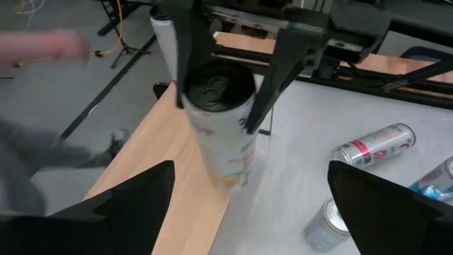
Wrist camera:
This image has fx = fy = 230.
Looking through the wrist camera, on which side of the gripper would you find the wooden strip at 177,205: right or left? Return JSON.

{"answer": "left"}

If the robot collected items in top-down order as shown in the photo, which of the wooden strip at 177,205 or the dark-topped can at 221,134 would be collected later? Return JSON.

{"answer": "the wooden strip"}

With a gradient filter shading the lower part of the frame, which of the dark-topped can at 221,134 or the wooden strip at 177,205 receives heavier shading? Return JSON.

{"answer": "the wooden strip"}

